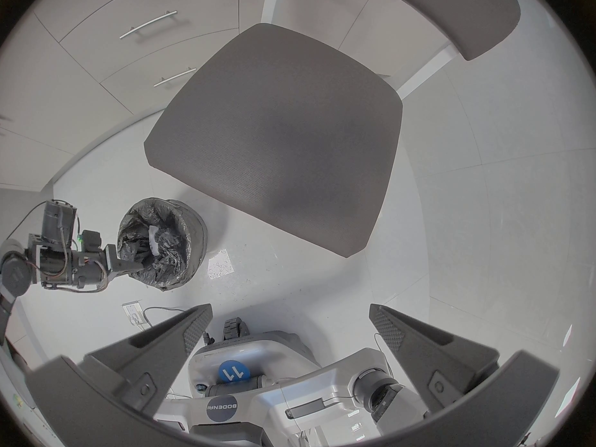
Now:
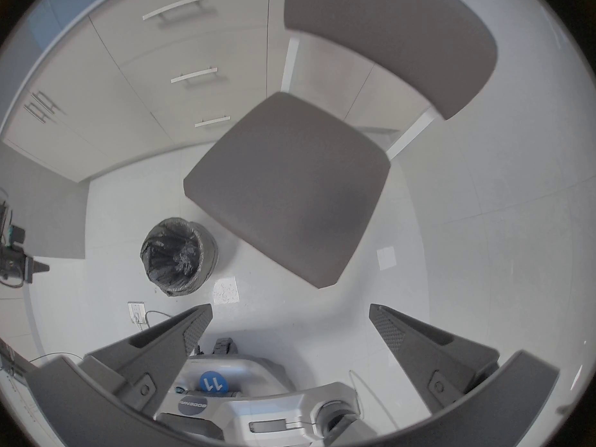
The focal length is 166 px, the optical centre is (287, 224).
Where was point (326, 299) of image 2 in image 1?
[331, 260]
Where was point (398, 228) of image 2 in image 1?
[395, 178]
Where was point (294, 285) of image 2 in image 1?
[295, 250]
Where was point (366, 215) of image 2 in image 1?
[389, 163]
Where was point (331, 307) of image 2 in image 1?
[336, 268]
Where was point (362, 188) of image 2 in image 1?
[381, 130]
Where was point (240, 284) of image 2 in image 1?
[237, 259]
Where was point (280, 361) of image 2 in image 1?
[292, 330]
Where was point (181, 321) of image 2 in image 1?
on the gripper
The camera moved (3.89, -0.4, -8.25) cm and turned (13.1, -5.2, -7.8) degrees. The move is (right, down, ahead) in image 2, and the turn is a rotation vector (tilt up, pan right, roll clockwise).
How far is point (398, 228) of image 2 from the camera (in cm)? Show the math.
Match in image 1: (395, 178)
Lens distortion: too large to triangulate
Estimated depth ≈ 81.5 cm
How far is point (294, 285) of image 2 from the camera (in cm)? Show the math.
Match in image 1: (295, 250)
Lens distortion: small
Without the rotation = (295, 250) rotated by (-13.1, 5.2, 7.8) degrees = (305, 293)
Parallax in x = 305 - 294 = 11 px
Pixels from centre = 305 - 287 = 18 px
Depth = (focal length · move right - pixels from centre · move ahead) / parallax = (166 · 3.89 - 18 · (-8.25)) / 11 = (645.74 - (-148.5)) / 11 = 794.24 / 11 = 72.2 cm
